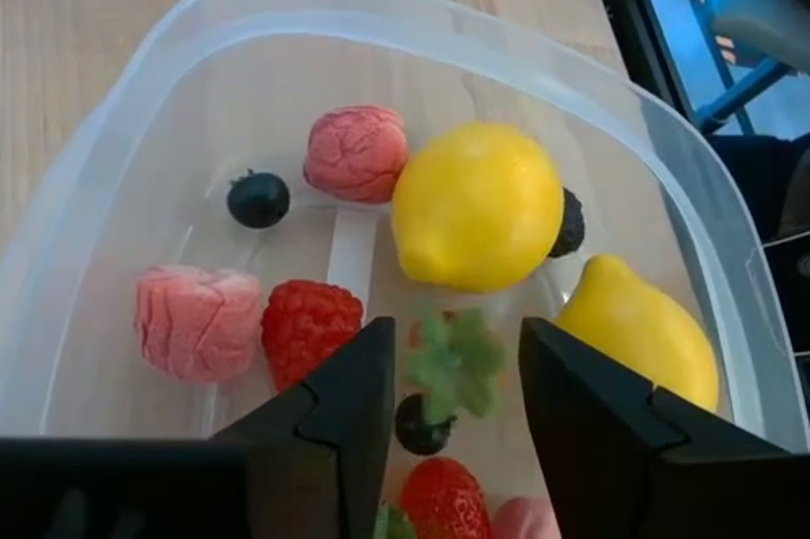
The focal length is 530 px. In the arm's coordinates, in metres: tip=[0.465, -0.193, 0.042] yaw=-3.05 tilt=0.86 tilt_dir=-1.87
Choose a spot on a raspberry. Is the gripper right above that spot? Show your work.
Raspberry: at (310, 328)
Spot straight below the gripper: (353, 395)
Error right in the image ≈ -0.026 m
Error up in the image ≈ 0.006 m
Image right, in the arm's axes = (cos(yaw), sin(yaw)) = (cos(-3.05), sin(-3.05)) = (-0.996, -0.091)
Image up, in the arm's axes = (-sin(yaw), cos(yaw)) = (0.091, -0.996)
Move = error right × image right + error up × image up = -0.026 × (-0.996, -0.091) + 0.006 × (0.091, -0.996) = (0.026, -0.004) m
Target = tip + move = (0.465, -0.193) + (0.026, -0.004) = (0.491, -0.197) m
Distance to move = √(0.026² + (-0.004)²) = 0.026 m
Lined up (within 0.02 m)? 0.026 ≥ 0.02, so no
